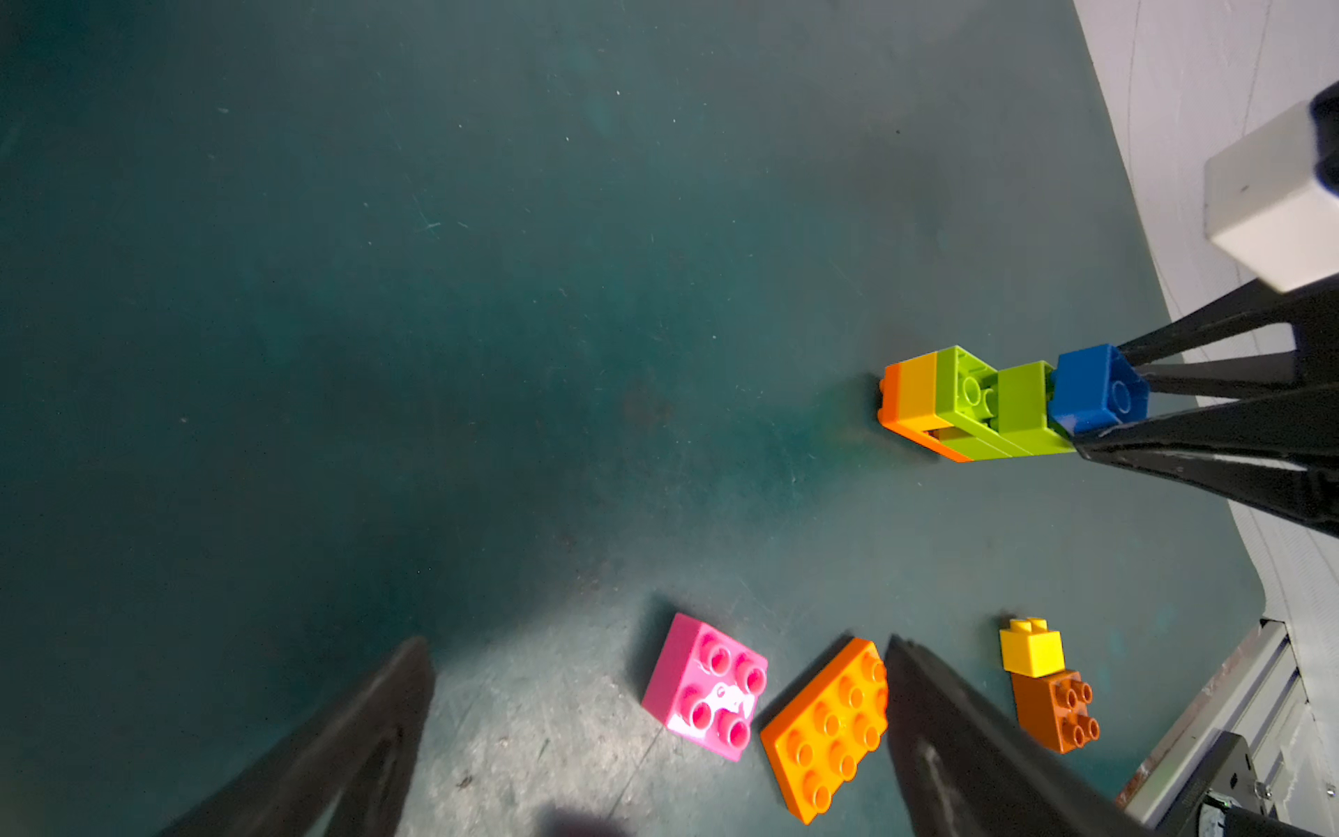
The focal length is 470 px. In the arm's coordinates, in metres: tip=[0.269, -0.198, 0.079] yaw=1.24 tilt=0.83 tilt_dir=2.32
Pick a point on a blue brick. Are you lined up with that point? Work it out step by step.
Blue brick: pixel (1098, 388)
Spot straight below the gripper: (568, 618)
Gap right in the picture ~ 0.183 m
Gap up in the picture ~ 0.076 m
Picture right, in the arm's axes = (cos(yaw), sin(yaw)) = (cos(1.24), sin(1.24)) = (0.325, 0.946)
Picture up, in the arm's axes = (-sin(yaw), cos(yaw)) = (-0.946, 0.325)
Move = gap right * picture right + gap up * picture up = 0.183 * (0.325, 0.946) + 0.076 * (-0.946, 0.325) = (-0.012, 0.198) m
Goal = tip + move = (0.269, -0.198) + (-0.012, 0.198) = (0.257, 0.000) m
Length of the move = sqrt((-0.012)**2 + 0.198**2) = 0.198 m
Lined up (within 0.02 m)? 0.198 >= 0.02, so no
